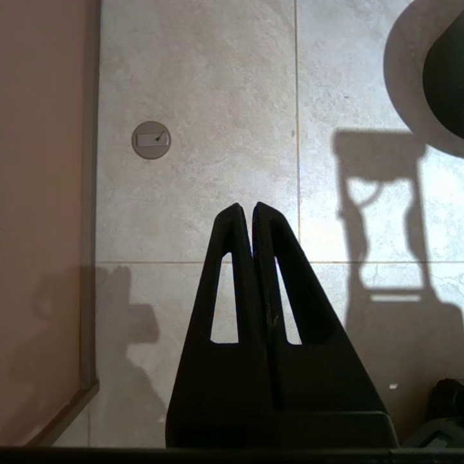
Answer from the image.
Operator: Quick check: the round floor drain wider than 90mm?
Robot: no
